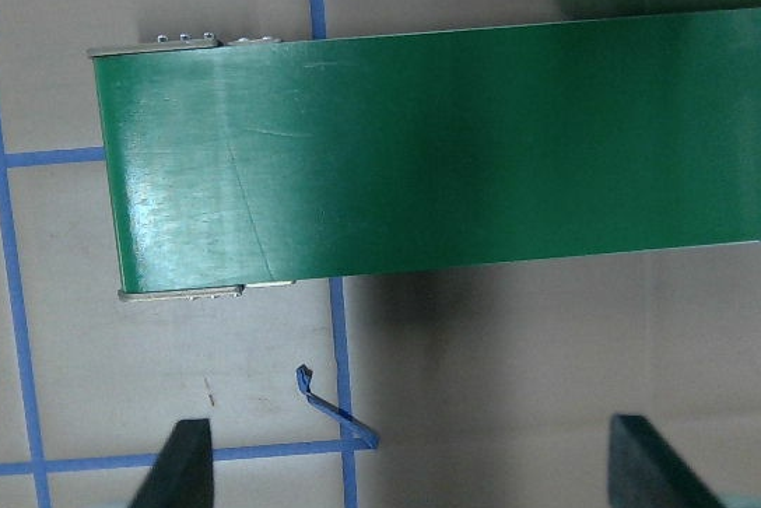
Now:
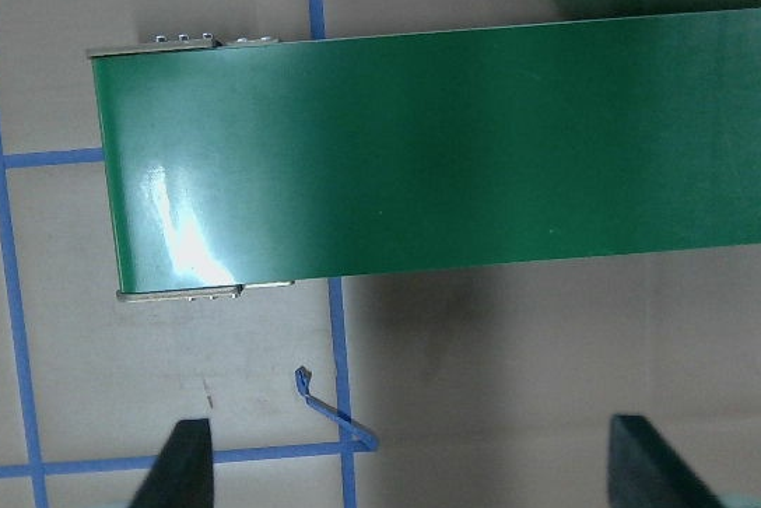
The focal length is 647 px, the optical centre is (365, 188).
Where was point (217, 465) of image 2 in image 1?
[218, 463]
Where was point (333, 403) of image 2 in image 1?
[334, 402]
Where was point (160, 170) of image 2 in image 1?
[161, 169]
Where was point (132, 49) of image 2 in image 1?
[132, 49]
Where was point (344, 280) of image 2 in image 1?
[345, 280]
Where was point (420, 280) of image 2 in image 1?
[421, 279]
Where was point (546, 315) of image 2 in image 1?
[547, 314]
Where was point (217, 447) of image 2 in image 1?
[218, 445]
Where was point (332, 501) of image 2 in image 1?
[333, 499]
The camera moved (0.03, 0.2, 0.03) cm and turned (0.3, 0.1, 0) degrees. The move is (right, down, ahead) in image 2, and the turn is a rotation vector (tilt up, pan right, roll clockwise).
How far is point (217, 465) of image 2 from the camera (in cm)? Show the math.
In image 1: (218, 463)
Lens distortion: small
Corrected for the turn = (218, 463) rotated by (-0.3, -0.1, 0) degrees = (216, 467)
Shift in y = 467 - 465 = 2 px, too small to triangulate
Depth by eye ≈ 50.4 cm
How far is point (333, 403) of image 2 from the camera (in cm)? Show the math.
In image 1: (334, 402)
Lens distortion: small
Corrected for the turn = (334, 402) rotated by (-0.3, -0.1, 0) degrees = (333, 406)
Shift in y = 406 - 403 = 3 px, too small to triangulate
Depth by eye ≈ 50.0 cm
